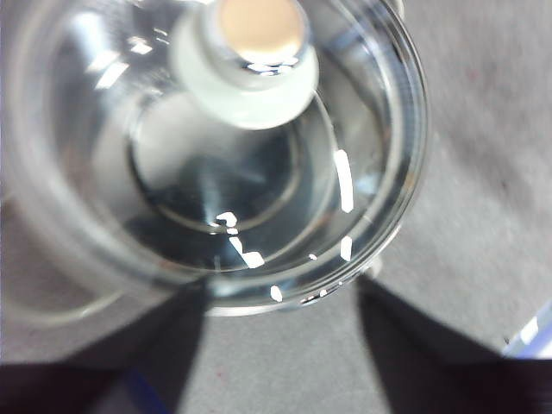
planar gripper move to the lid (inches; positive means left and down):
2, 0
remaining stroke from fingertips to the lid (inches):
10
